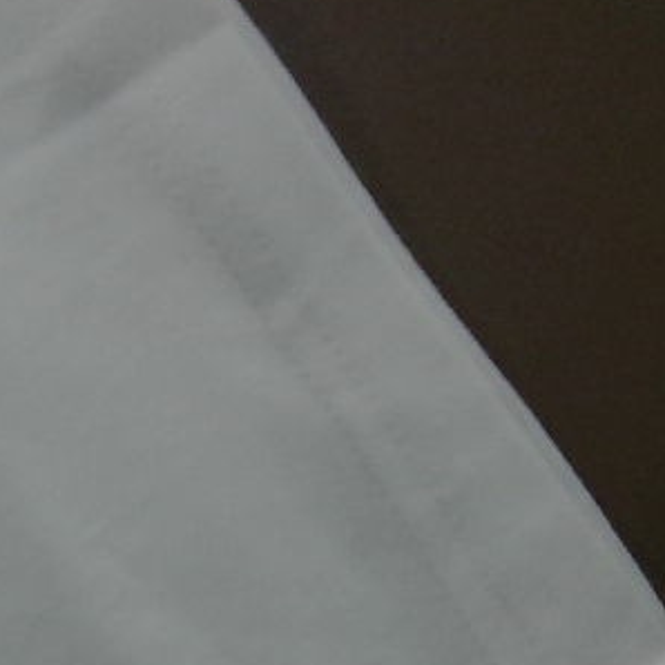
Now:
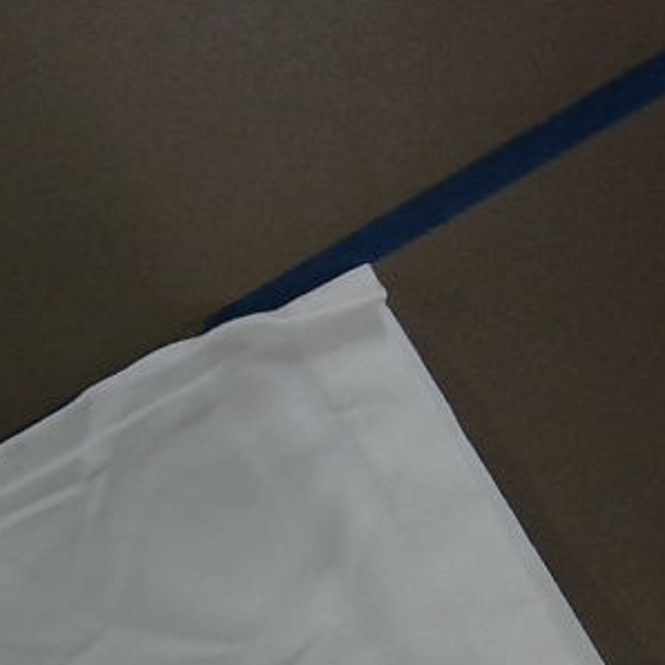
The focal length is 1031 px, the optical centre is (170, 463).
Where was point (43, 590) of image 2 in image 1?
out of view
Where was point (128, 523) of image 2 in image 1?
out of view
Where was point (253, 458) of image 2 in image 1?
out of view
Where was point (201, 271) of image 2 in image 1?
out of view
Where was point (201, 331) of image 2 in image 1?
out of view
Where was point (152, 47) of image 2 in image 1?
out of view
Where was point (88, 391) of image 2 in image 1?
out of view
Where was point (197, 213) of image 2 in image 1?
out of view
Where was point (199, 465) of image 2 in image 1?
out of view
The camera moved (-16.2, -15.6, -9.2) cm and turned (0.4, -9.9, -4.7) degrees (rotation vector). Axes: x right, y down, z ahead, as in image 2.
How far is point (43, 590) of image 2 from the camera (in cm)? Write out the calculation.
Match in image 1: out of view, so can't triangulate
Estimated depth ≈ 26.9 cm
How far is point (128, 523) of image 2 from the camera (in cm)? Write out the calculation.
Match in image 1: out of view, so can't triangulate
Estimated depth ≈ 26.7 cm
